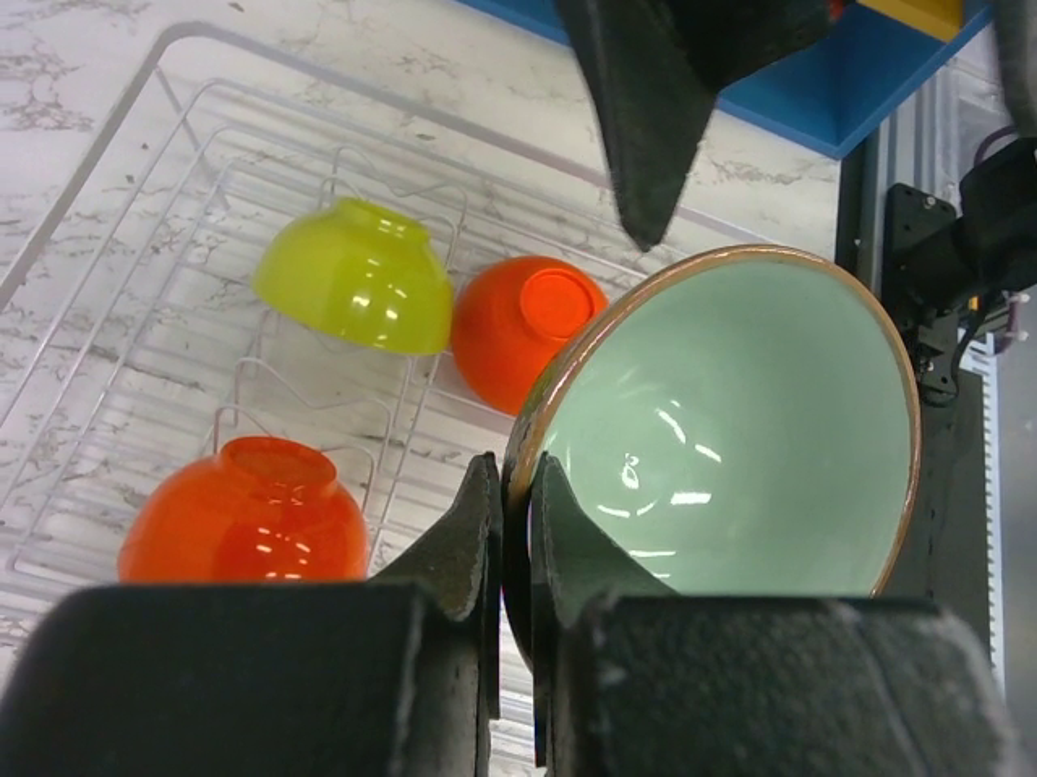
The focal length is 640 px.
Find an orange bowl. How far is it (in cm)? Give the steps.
Location: (524, 308)
Opposite edges: (466, 380), (565, 262)
Span in the image = √((565 − 466)² + (380 − 262)²) = 154 px
True span ≈ 9.4 cm
Distance = focal length × true span / span in the image = 640 × 9.4 / 154 = 39.1 cm
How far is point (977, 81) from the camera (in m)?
0.673
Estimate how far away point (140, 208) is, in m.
0.414
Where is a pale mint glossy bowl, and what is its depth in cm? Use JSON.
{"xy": [729, 420], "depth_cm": 17.9}
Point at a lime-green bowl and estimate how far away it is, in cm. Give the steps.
Location: (354, 271)
Opposite edges: (273, 243), (451, 302)
Span in the image = √((451 − 273)² + (302 − 243)²) = 188 px
True span ≈ 9.5 cm
Distance = focal length × true span / span in the image = 640 × 9.5 / 188 = 32.3 cm
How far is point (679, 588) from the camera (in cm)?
17.7
